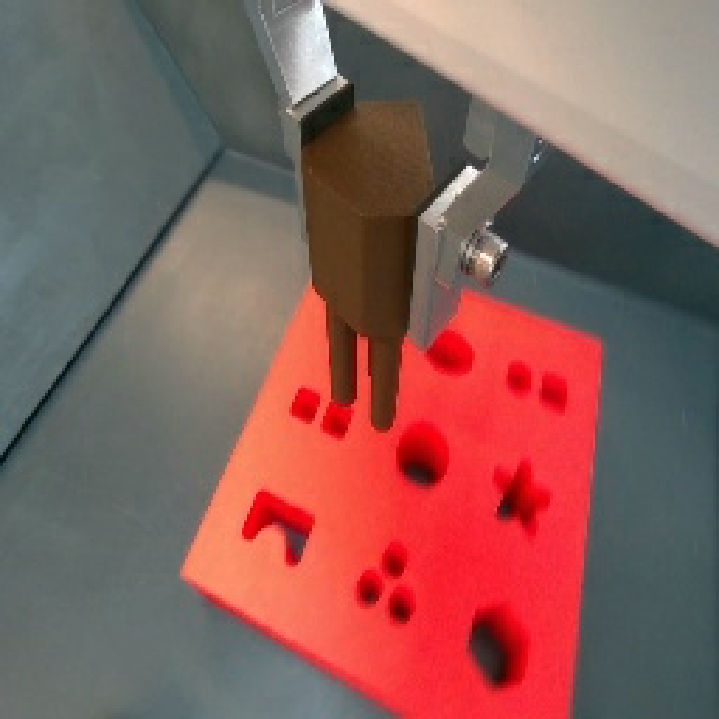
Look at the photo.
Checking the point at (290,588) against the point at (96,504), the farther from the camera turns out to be the point at (96,504).
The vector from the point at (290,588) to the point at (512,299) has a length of 0.28 meters.
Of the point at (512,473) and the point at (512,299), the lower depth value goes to the point at (512,473).
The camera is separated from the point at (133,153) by 0.45 meters.
